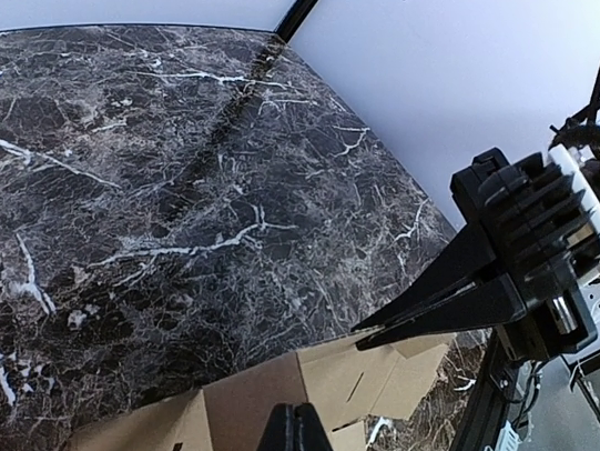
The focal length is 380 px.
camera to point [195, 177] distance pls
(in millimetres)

Around 382 millimetres.

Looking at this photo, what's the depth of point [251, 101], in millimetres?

Around 527 millimetres.

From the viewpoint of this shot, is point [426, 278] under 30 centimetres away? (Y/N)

Y.

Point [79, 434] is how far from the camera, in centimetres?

Around 19.0 centimetres.

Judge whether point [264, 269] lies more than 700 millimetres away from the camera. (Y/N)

N.

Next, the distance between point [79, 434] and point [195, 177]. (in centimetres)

Around 26.9 centimetres.

